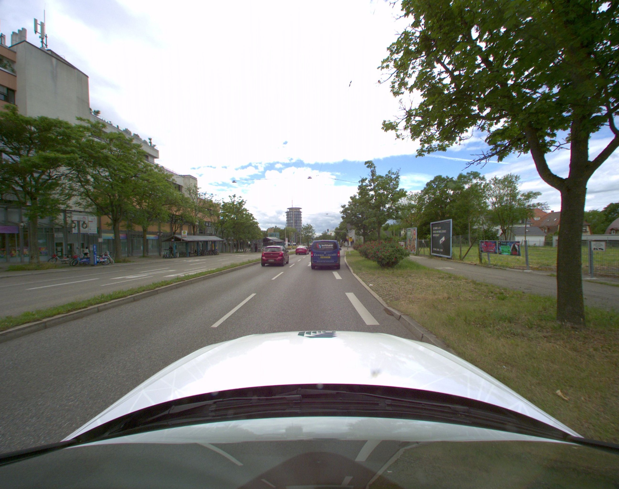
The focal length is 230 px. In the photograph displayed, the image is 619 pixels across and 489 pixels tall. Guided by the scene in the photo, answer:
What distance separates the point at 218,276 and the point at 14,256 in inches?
1156

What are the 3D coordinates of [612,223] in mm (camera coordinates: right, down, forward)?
(89552, -5743, 69495)

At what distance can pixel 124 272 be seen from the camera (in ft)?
55.3

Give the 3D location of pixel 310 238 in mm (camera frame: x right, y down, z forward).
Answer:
(-946, -1217, 64224)

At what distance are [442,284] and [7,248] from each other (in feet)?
127

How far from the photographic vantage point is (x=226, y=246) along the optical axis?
6507 cm

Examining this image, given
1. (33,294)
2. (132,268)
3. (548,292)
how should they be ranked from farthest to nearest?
(132,268)
(33,294)
(548,292)

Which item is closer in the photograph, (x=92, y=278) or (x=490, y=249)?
(x=490, y=249)

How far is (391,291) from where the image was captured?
7412 mm

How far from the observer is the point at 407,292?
6.93m

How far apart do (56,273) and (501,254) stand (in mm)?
27574

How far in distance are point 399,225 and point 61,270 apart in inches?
2595

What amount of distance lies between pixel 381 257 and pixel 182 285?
9429mm

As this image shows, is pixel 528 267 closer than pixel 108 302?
No

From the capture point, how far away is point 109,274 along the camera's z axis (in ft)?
52.3

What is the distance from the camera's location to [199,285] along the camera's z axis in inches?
358

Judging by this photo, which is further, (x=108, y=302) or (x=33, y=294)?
(x=33, y=294)

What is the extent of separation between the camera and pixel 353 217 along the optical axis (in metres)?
30.9

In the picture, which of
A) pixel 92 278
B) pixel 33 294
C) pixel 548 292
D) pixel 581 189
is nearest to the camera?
pixel 581 189

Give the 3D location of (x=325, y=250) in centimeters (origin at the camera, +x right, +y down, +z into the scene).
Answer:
(71, 42, 1397)

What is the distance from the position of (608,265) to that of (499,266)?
6.09m

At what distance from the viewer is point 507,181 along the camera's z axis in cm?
4327

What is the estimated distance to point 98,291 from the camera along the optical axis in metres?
8.49
